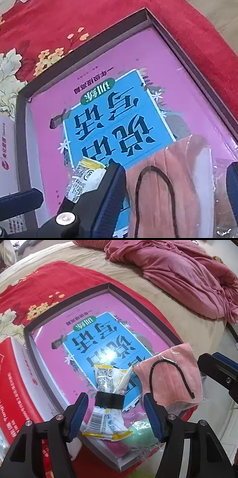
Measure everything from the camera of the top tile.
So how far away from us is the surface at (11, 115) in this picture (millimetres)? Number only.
392
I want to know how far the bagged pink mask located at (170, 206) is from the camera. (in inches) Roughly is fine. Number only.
6
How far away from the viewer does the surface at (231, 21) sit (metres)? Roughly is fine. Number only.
0.28
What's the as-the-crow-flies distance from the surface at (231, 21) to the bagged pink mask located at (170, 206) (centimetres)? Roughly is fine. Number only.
24
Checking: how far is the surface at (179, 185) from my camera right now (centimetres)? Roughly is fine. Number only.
16
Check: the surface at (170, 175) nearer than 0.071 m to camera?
Nope
